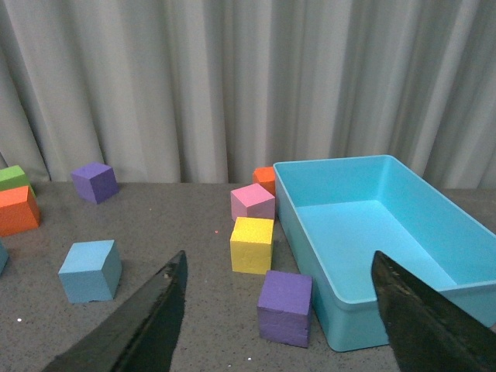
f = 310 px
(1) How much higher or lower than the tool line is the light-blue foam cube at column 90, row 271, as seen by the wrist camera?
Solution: Down: 21.9 centimetres
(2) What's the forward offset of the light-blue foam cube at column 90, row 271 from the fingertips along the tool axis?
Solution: ~21.2 centimetres
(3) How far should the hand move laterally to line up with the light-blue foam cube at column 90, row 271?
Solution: Left: 21.2 centimetres
